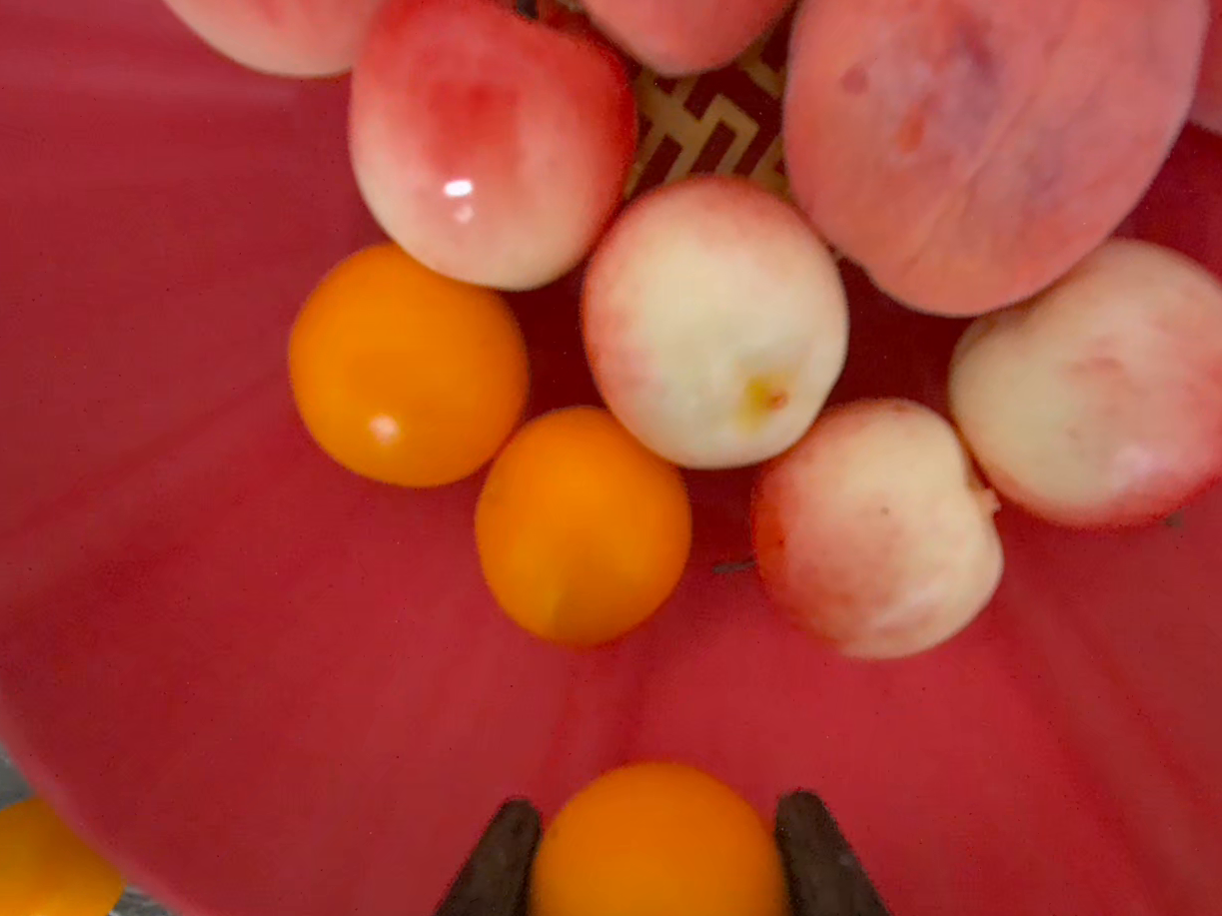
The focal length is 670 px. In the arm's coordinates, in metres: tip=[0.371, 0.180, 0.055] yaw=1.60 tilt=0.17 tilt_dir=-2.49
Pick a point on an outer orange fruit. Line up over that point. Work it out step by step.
Outer orange fruit: at (658, 894)
Where the gripper would land: (671, 762)
Offset right in the image ~ 0.001 m
Offset up in the image ~ 0.012 m, ignoring height (the point only appears below the landing spot because of the viewpoint)
Image right, in the arm's axes = (cos(yaw), sin(yaw)) = (cos(1.60), sin(1.60)) = (-0.029, 1.000)
Image up, in the arm's axes = (-sin(yaw), cos(yaw)) = (-1.000, -0.029)
Move = offset right * image right + offset up * image up = 0.001 * (-0.029, 1.000) + 0.012 * (-1.000, -0.029) = (-0.012, 0.001) m
Goal = tip + move = (0.371, 0.180) + (-0.012, 0.001) = (0.359, 0.181) m
Distance to move = sqrt((-0.012)**2 + 0.001**2) = 0.012 m
Lined up before the move (within 0.02 m)? 0.012 < 0.02, so yes
